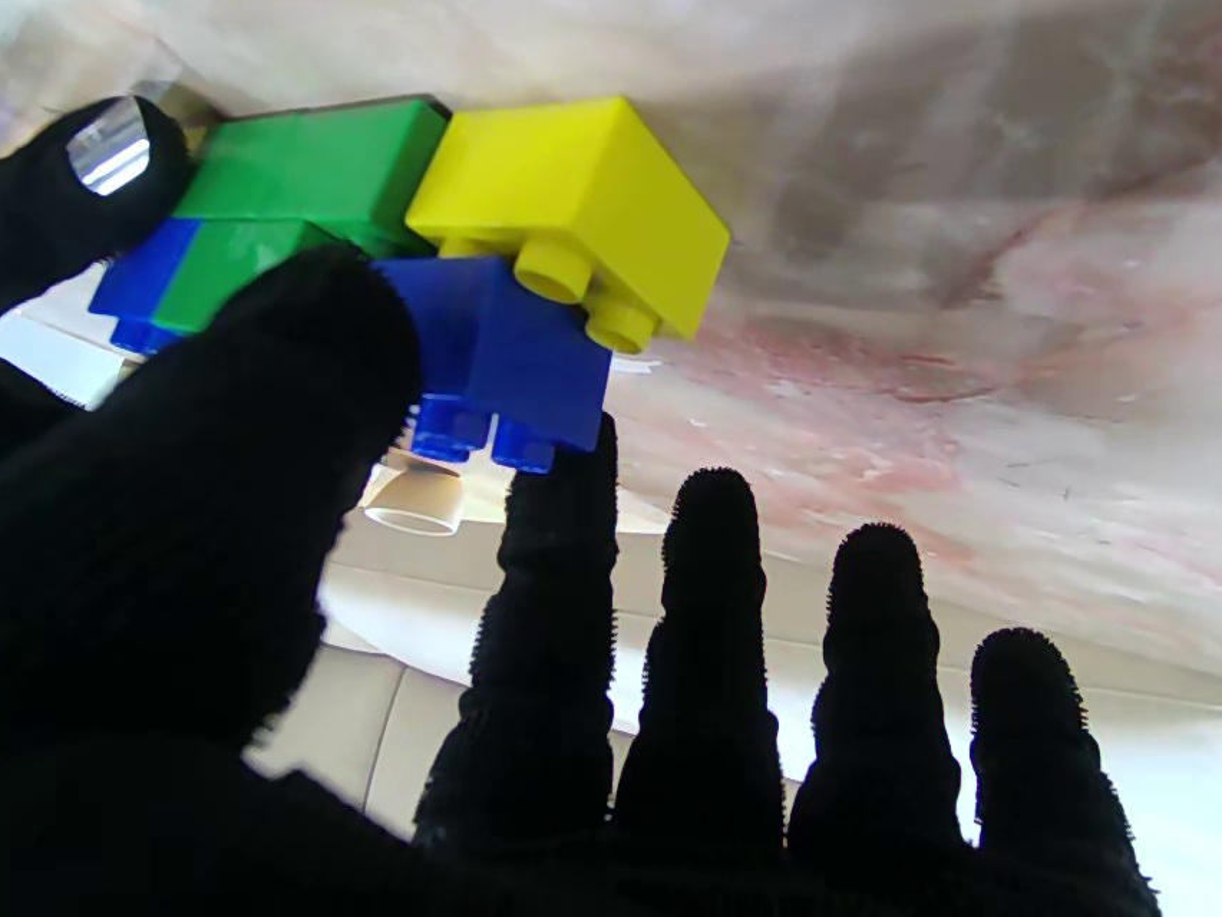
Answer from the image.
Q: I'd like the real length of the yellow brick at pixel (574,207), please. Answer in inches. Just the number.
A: 1.8
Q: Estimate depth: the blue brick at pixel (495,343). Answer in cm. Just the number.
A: 10.1
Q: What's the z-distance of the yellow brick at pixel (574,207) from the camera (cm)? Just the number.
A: 9.7
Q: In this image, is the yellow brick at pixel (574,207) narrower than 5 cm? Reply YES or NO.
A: YES.
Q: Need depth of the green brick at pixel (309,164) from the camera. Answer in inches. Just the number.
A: 4.9
